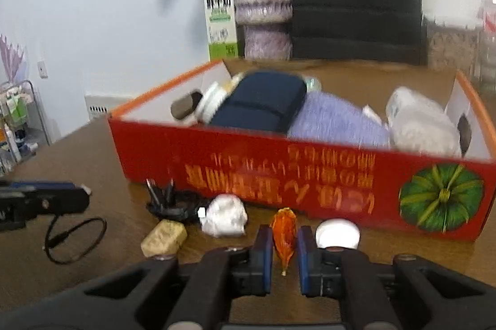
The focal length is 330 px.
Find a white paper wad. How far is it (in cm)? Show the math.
Location: (223, 216)
Edges: (201, 217), (247, 215)
Apparent span = sqrt((247 - 201)^2 + (217 - 215)^2) = 46 px
Actual span: about 3.5 cm
Depth = focal length * actual span / apparent span = 330 * 3.5 / 46 = 25.1 cm
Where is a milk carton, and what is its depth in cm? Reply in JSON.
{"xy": [219, 15], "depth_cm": 70.5}
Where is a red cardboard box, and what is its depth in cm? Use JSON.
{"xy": [283, 171], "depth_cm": 23.5}
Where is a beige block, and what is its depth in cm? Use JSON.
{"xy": [162, 236], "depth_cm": 22.5}
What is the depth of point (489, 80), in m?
0.506
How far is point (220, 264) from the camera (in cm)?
8.6
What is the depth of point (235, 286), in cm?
8.9
